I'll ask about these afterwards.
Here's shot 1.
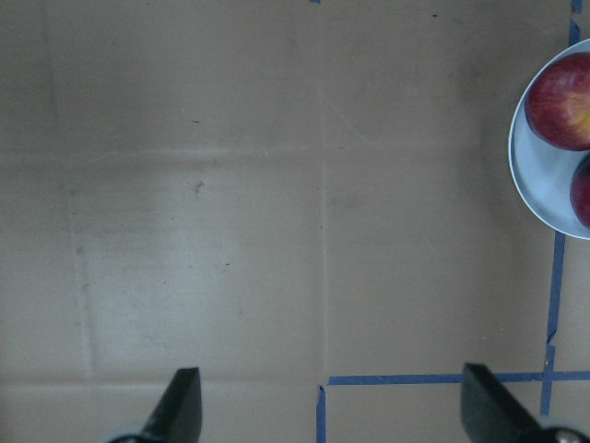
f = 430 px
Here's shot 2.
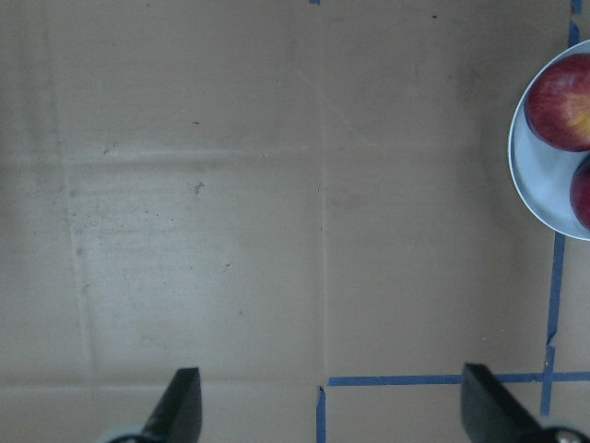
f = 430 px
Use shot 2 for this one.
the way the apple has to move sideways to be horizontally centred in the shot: left.
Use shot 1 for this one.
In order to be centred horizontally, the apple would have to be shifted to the left.
